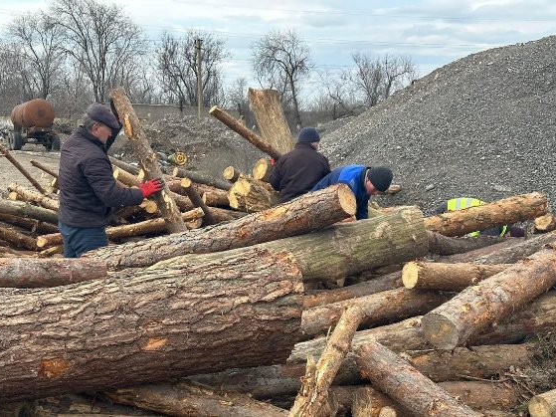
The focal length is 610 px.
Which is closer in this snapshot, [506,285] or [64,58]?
[506,285]

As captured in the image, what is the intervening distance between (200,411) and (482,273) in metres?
2.48

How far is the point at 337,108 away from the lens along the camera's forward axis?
153ft

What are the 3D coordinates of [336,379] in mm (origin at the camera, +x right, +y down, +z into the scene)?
(357, 1040, 3711)

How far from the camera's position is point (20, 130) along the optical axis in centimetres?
2352

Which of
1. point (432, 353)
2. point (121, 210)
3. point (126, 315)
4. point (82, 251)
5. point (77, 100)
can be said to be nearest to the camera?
point (126, 315)

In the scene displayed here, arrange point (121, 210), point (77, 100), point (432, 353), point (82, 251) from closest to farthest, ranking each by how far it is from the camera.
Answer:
point (432, 353)
point (82, 251)
point (121, 210)
point (77, 100)

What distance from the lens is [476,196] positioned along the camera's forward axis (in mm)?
10553

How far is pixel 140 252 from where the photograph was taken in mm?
4657

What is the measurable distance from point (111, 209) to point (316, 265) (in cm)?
203

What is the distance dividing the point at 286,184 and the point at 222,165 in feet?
39.4

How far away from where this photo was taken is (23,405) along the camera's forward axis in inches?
135

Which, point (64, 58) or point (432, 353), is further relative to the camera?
point (64, 58)

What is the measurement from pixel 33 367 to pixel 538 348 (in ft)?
10.9

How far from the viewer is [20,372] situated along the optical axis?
3181 millimetres

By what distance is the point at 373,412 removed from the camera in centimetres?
344

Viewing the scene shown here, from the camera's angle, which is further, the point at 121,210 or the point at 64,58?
the point at 64,58

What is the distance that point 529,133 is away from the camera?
12.5m

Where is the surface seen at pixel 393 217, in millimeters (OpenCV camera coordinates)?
(927, 72, 4912)

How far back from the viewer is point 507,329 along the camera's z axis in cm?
442

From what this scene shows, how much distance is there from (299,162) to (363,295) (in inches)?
81.2

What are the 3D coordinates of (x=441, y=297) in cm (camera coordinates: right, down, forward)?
(124, 67, 463)

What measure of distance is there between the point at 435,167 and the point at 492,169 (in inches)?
44.0
